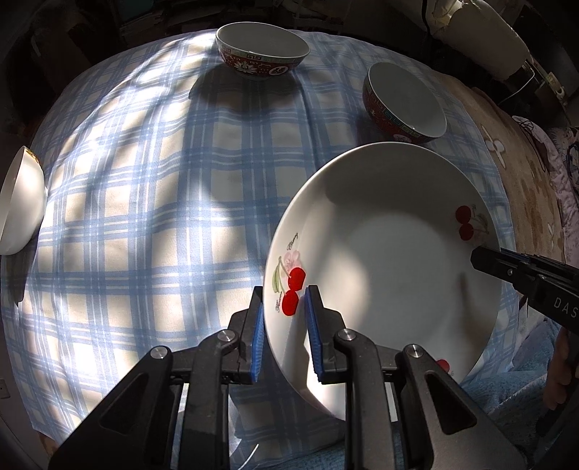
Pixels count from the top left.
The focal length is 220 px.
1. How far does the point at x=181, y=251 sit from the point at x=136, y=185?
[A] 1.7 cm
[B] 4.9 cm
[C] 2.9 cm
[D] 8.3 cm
D
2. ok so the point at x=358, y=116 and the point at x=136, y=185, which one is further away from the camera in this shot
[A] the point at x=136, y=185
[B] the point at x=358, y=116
B
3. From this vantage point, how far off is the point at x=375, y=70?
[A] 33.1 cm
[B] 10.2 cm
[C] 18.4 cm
C
